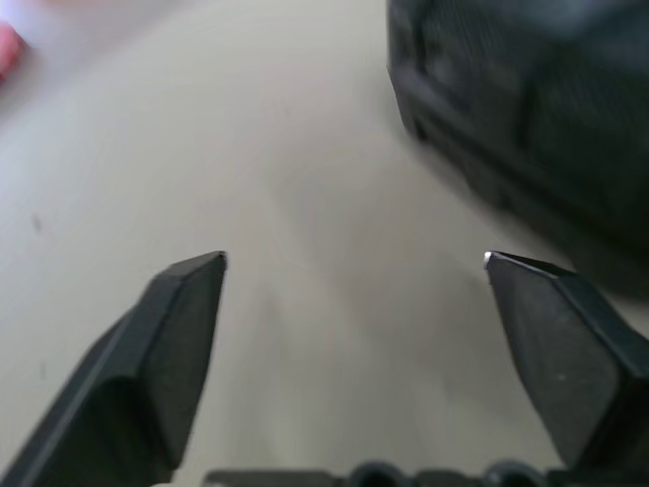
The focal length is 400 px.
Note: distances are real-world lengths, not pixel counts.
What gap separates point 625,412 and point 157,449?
0.245 feet

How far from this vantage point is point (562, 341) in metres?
0.070

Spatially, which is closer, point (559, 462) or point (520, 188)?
point (559, 462)

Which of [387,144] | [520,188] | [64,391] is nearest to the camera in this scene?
[64,391]

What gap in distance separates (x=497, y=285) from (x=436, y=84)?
2.33 inches

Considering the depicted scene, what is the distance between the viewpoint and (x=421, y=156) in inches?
5.45

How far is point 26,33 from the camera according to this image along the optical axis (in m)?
0.249

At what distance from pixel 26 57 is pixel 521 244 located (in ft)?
0.939

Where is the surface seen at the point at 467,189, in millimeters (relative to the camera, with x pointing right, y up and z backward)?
(46, 17, -128)

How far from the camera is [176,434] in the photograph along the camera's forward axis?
2.76 inches

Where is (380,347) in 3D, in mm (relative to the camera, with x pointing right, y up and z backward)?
(14, -27, -105)

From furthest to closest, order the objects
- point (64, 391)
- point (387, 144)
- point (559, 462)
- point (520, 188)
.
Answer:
point (387, 144), point (520, 188), point (559, 462), point (64, 391)

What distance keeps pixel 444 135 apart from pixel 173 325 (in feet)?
0.309

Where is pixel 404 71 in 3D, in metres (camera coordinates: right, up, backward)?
(0.024, 0.053, -0.124)

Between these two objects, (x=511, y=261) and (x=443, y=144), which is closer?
(x=511, y=261)

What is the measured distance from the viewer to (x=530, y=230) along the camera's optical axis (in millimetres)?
114

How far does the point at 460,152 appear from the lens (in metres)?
0.120

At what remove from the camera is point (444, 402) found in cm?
9.2

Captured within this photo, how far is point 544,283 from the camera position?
0.076 metres

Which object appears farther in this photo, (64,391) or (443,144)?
(443,144)

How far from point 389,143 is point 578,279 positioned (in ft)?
0.277

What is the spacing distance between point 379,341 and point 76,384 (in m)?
0.069

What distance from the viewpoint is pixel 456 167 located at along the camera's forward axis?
130 mm
